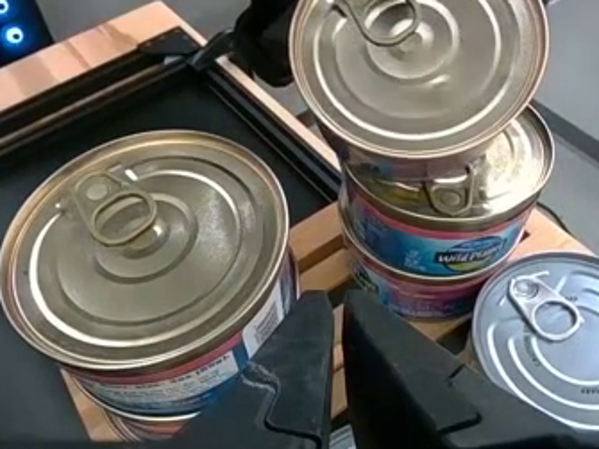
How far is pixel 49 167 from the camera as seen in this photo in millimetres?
621

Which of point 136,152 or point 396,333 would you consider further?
point 136,152

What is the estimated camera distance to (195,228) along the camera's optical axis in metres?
0.17

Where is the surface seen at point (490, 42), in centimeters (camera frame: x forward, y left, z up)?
(19.5, -6.4, 6.1)

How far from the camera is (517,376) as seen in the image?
230 mm

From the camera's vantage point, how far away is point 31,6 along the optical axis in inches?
82.80

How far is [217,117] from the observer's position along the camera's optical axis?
2.127 feet

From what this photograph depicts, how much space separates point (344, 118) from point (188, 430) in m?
0.15

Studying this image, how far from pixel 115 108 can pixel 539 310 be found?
0.56 m

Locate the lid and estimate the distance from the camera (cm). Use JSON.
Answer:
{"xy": [437, 74], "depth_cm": 19.6}

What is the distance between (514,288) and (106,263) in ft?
0.56

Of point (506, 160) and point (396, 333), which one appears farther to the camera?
point (506, 160)

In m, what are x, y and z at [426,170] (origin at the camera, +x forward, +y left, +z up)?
(0.207, -0.045, 0.019)

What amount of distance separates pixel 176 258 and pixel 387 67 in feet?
0.31

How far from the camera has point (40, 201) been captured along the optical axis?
0.18 metres

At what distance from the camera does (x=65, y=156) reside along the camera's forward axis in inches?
24.78

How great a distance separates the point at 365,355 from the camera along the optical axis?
0.279 feet

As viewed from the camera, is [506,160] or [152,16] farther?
[152,16]
